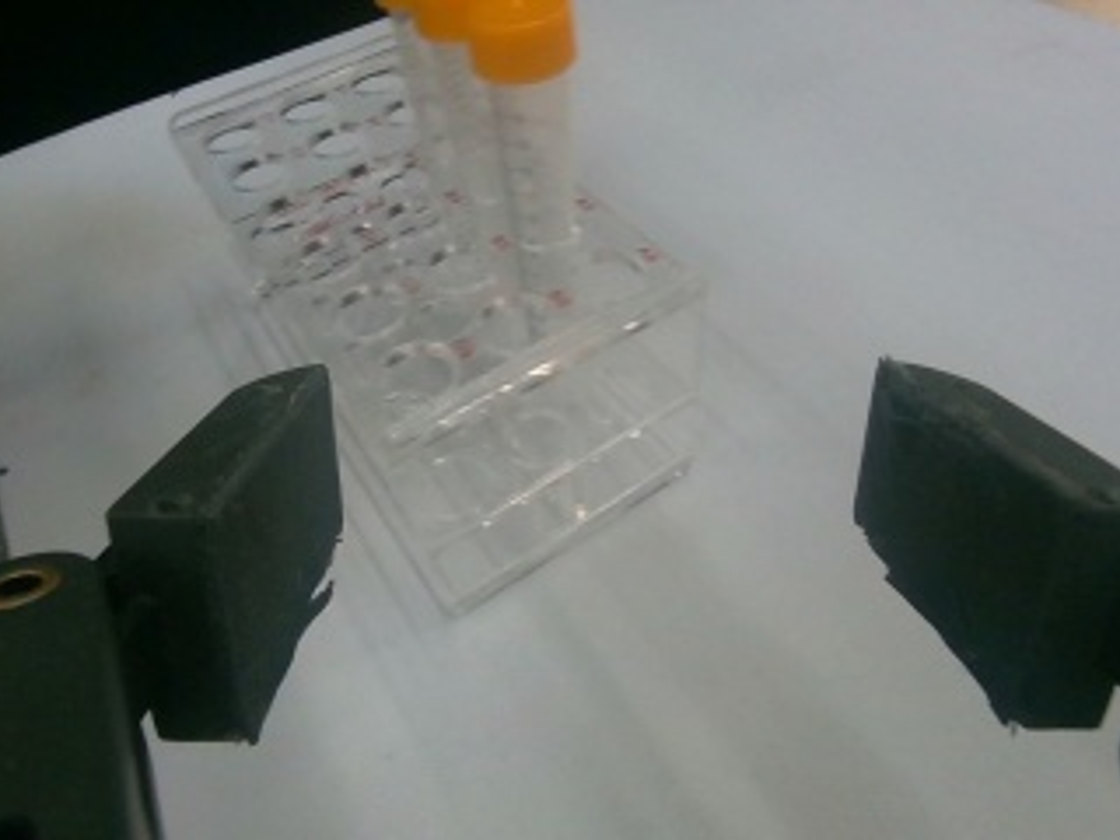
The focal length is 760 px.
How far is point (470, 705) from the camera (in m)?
0.183
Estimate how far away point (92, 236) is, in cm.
31.7
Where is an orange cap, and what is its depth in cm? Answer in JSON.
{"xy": [523, 40], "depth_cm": 14.0}
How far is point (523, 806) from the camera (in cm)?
16.8
